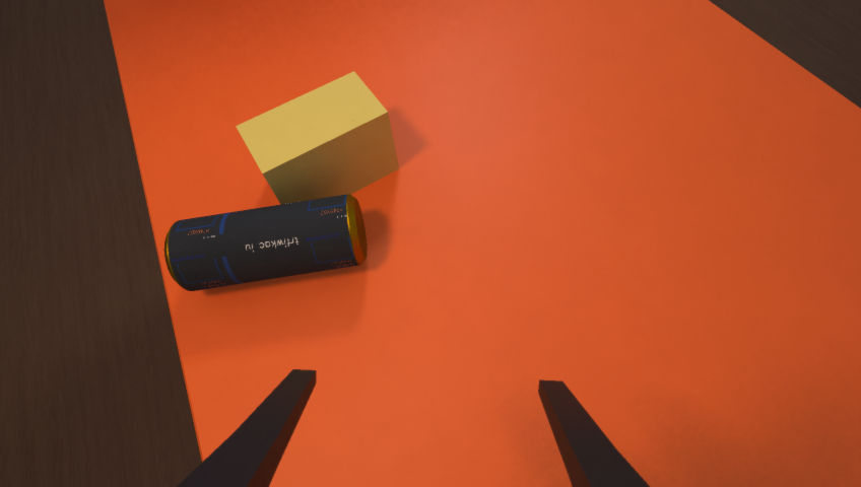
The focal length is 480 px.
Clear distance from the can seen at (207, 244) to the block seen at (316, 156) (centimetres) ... 0.5
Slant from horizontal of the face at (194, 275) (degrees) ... 67
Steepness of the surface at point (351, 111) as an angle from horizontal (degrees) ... 0
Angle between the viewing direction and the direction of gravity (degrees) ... 31
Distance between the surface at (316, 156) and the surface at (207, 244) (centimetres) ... 9.7
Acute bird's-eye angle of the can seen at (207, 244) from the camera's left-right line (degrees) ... 8
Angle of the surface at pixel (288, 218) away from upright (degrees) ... 90
